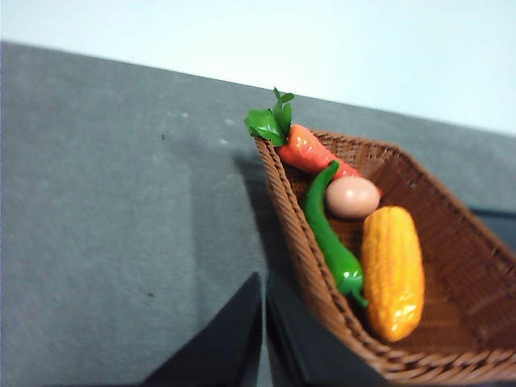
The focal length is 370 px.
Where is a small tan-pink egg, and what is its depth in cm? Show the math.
Location: (352, 197)
Edges: (353, 176), (353, 218)
Apparent span = 218 - 176 = 42 px
Actual span ≈ 4.5 cm
Distance = focal length * actual span / apparent span = 370 * 4.5 / 42 = 39.6 cm
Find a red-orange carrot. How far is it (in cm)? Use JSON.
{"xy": [310, 151], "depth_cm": 38.3}
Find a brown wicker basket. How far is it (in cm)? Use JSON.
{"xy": [459, 241], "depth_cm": 34.3}
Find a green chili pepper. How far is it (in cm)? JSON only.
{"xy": [326, 234], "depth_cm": 30.0}
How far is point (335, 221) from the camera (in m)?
0.385
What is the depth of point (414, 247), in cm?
29.6
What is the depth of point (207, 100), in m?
0.619
